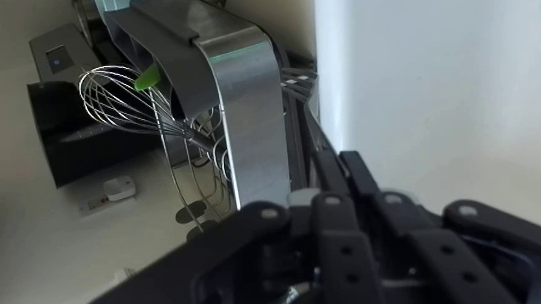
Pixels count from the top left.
How much distance lies between pixel (438, 83) and pixel (344, 113), point to point?
(A) 3.0 inches (B) 4.3 inches (C) 6.2 inches (D) 8.9 inches
(B)
Pixel (170, 74) closer than 6 inches to the lens?
(A) Yes (B) No
(B)
how far apart pixel (294, 106) and pixel (69, 144)
(A) 9.1 inches (B) 14.3 inches (C) 22.5 inches
(C)
Which one is less deep in the scene, pixel (294, 106) or pixel (32, 212)?
(A) pixel (32, 212) (B) pixel (294, 106)
(B)
I'm checking: pixel (438, 83) further than 9 inches from the camera?
(A) Yes (B) No
(A)
Who is nearer to the camera, pixel (344, 113) or pixel (176, 241)?
(A) pixel (344, 113) (B) pixel (176, 241)
(A)
